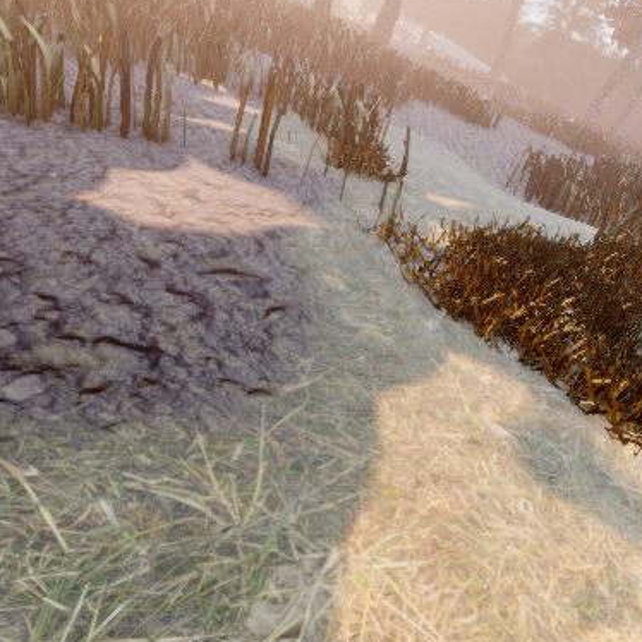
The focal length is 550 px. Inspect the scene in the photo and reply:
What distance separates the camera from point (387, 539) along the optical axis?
268cm

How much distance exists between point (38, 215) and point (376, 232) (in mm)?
3664

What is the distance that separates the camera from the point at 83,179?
609 centimetres

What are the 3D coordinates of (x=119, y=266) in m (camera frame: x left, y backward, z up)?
(1.50, -4.61, 0.39)

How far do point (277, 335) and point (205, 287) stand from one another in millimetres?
804

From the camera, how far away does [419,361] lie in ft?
14.5

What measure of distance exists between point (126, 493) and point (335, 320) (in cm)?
243

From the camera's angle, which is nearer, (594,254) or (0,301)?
(0,301)

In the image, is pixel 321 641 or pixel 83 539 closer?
pixel 321 641

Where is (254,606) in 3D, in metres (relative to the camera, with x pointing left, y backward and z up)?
(0.26, -2.23, -1.18)

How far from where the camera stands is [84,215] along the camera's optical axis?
5311 mm

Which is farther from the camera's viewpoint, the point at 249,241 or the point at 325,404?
the point at 249,241

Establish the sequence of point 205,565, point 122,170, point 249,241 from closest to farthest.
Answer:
point 205,565 < point 249,241 < point 122,170

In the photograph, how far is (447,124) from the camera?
904 inches

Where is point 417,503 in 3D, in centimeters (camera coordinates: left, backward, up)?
(-55, -296, -103)

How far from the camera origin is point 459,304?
5.25 meters

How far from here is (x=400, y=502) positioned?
294 cm

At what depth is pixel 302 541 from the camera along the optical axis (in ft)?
8.44

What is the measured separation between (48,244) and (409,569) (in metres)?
3.69

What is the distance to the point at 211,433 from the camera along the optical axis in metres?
3.12

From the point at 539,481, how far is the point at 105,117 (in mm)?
7625

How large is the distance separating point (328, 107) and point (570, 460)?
32.7 feet

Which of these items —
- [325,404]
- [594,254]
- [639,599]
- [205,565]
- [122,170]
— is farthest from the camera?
[594,254]
